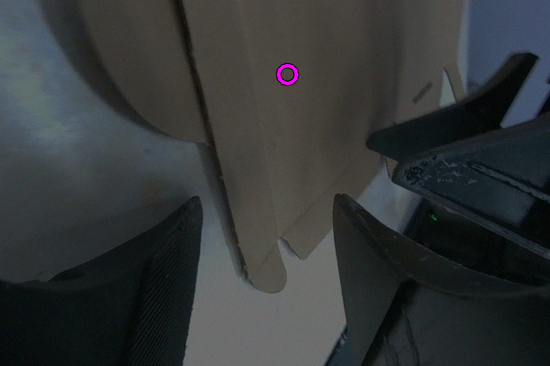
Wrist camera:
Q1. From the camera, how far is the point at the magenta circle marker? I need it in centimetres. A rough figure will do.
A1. 19cm.

